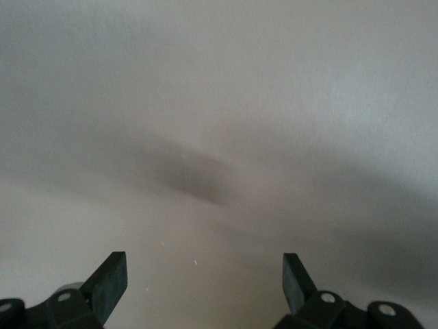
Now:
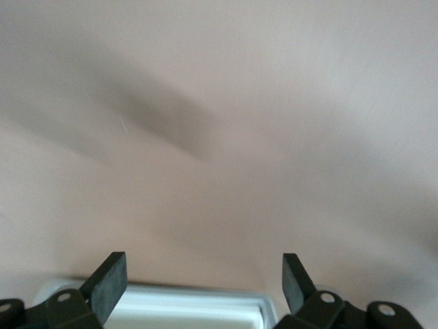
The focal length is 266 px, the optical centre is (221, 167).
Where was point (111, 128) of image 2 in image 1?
[185, 270]
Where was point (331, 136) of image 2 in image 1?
[403, 248]
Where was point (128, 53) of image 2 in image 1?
[196, 209]
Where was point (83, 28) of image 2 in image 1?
[157, 196]
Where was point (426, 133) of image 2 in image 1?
out of view
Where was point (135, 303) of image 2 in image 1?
out of view
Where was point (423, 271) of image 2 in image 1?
out of view
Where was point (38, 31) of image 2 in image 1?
[121, 205]
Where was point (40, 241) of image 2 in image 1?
out of view
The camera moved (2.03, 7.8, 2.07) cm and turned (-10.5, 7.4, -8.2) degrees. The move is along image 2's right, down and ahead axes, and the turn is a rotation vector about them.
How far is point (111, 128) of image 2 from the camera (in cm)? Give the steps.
In image 1: (185, 270)
Lens distortion: small
With the camera's turn undone = (185, 270) rotated by (10.5, -7.4, 8.2) degrees = (141, 211)
Disparity in y = 211 - 128 = 83 px
Pixels from centre = 211 - 167 = 44 px
Depth = (focal length * move down - pixels from centre * move ahead) / disparity = (266 * 7.8 - 44 * 2.07) / 83 = (2074.8 - 91.08) / 83 = 1983.72 / 83 = 23.9 cm
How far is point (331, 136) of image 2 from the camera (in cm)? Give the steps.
In image 1: (403, 248)
Lens distortion: small
With the camera's turn undone = (403, 248) rotated by (10.5, -7.4, 8.2) degrees = (342, 213)
Disparity in y = 213 - 136 = 77 px
Pixels from centre = 213 - 167 = 46 px
Depth = (focal length * move down - pixels from centre * move ahead) / disparity = (266 * 7.8 - 46 * 2.07) / 77 = (2074.8 - 95.22) / 77 = 1979.58 / 77 = 25.7 cm
